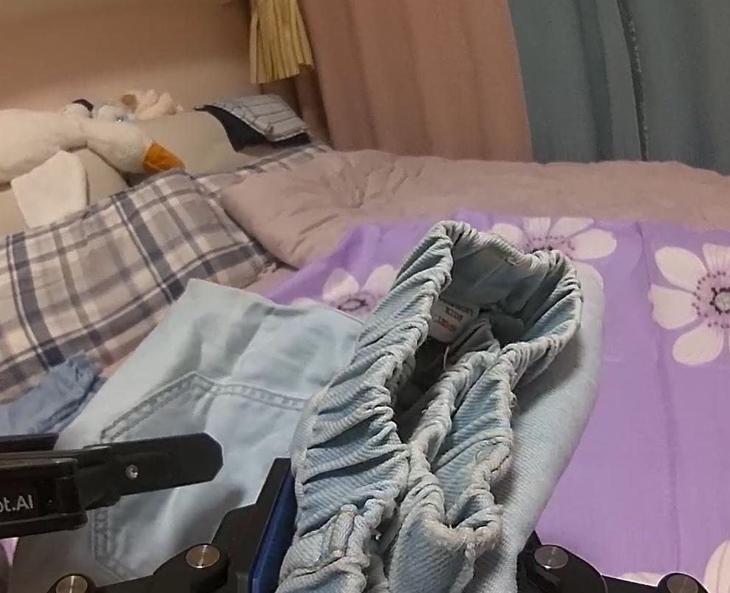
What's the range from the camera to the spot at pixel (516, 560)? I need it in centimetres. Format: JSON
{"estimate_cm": 7}
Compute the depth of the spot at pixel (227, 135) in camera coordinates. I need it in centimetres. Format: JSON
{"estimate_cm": 130}
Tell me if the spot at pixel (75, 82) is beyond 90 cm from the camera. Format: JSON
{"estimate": true}
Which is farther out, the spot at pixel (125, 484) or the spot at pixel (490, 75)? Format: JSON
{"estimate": "spot at pixel (490, 75)"}
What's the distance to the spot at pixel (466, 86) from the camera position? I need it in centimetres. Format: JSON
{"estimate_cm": 136}
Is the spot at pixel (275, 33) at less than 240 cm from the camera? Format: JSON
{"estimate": true}
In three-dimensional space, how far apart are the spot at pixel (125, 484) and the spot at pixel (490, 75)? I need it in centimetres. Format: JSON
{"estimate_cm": 149}
